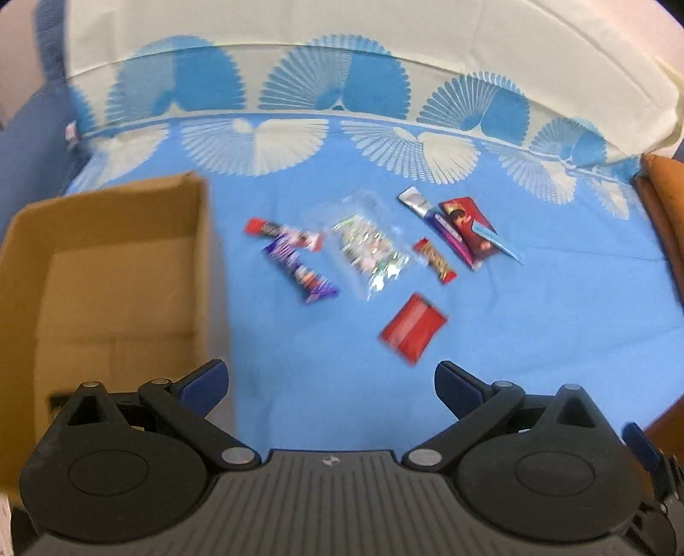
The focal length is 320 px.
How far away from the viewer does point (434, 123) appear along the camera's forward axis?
20.92 inches

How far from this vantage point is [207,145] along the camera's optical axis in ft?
1.521

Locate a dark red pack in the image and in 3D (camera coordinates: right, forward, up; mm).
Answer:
(470, 230), at (204, 441, 82)

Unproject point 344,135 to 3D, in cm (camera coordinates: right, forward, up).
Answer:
(1.8, 49.9, 25.5)

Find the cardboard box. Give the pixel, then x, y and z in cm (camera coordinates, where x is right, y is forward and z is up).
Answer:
[205, 265], at (-10.5, 24.6, 1.7)

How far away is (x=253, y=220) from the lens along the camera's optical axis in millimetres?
405

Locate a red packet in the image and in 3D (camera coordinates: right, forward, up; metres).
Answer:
[412,330], at (0.092, 0.364, -0.053)

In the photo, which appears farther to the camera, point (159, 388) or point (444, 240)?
point (444, 240)

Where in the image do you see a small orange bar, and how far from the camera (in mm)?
(435, 261), 414 mm

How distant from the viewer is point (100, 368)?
27.3 centimetres

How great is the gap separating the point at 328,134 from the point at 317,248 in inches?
9.04

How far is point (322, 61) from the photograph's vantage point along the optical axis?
421 millimetres

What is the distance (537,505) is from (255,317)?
0.341 m

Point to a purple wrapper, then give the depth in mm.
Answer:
[299,269], 363 mm

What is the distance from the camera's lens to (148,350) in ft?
0.961

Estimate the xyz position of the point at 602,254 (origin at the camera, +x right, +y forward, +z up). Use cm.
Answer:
(54.7, 47.4, 6.4)

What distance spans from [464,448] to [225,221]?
0.406 meters

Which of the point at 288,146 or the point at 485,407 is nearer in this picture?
the point at 485,407

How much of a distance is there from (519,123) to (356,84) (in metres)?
0.359

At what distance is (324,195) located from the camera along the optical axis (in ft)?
1.448

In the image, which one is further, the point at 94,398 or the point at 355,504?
the point at 94,398

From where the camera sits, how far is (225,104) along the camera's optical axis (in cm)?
45.8

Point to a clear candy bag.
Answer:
(370, 249)
